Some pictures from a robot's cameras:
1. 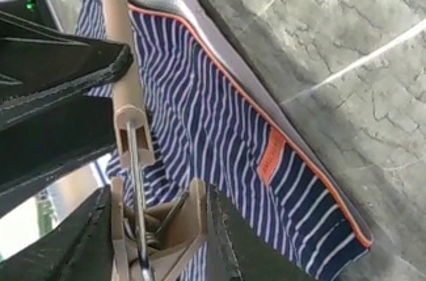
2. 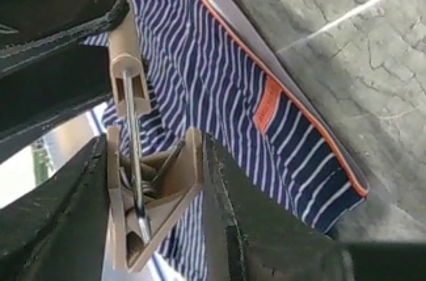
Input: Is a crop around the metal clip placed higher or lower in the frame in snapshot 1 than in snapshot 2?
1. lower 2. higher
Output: 1. lower
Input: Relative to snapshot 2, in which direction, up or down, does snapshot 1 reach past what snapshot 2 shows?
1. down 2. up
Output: 2. up
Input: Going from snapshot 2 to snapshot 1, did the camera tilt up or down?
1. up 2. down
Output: 1. up
